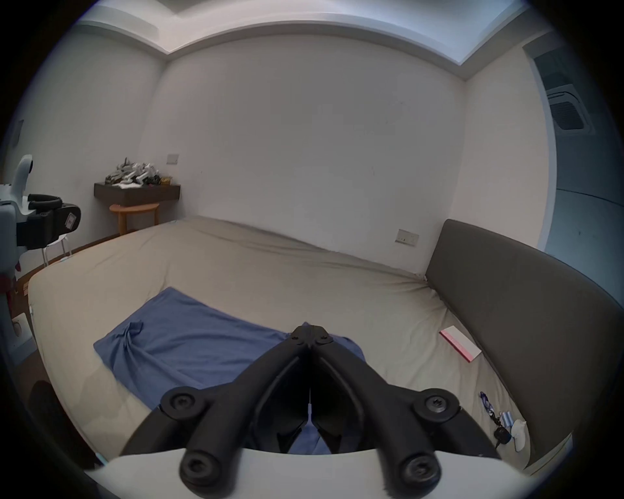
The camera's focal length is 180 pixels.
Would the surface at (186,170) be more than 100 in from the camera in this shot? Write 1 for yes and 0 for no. 0
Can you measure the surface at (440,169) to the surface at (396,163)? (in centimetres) roughly 36 cm
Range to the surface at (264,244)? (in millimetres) That's 1139 mm.
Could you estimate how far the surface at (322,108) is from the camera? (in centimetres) Close to 108 cm.
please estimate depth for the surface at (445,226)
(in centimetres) Roughly 112 cm.
